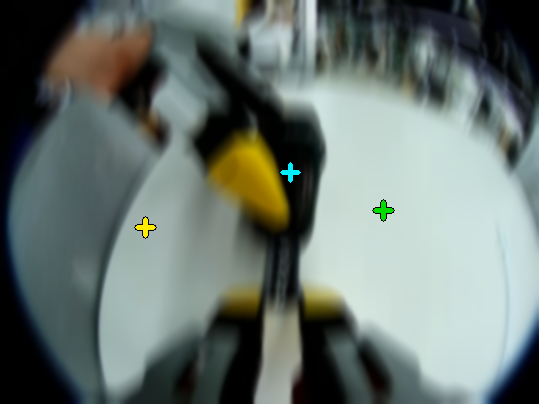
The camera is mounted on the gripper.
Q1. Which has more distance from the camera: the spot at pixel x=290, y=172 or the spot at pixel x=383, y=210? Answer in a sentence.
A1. Of the spot at pixel x=383, y=210 and the spot at pixel x=290, y=172, the camera is farther from the spot at pixel x=383, y=210.

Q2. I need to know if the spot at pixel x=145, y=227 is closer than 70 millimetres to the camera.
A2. No

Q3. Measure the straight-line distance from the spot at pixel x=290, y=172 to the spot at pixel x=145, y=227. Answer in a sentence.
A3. The segment joining the spot at pixel x=290, y=172 and the spot at pixel x=145, y=227 has a length of 174 millimetres.

